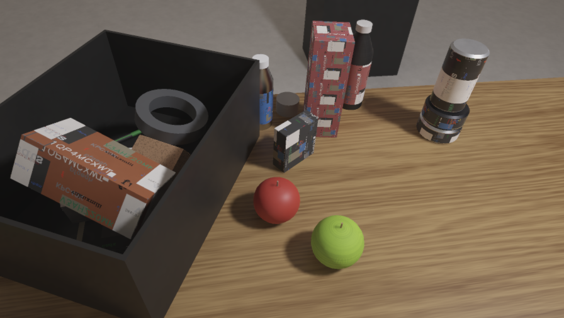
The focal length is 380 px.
**Question:** Estimate how far from the lens the can at 459,74 is. Use mm.
**Answer:** 671mm.

**Question:** Looking from the camera, how much further away is the cylinder at 287,104 than point 206,245, in mm?
**Answer:** The gap is 211mm.

**Question:** Please determine whether point 144,77 is closer to the camera than point 65,86. Write 1 for yes and 0 for no.
**Answer:** 0

**Question:** Has point 444,137 got more than 400mm of space between it and the camera? Write 1 for yes and 0 for no.
**Answer:** 1

**Question:** Compute the depth of the box at 328,74 in camera coordinates. Use mm.
**Answer:** The depth is 666mm.

**Question:** please estimate depth for point 225,195
Use mm.
**Answer:** The camera is 633mm from point 225,195.

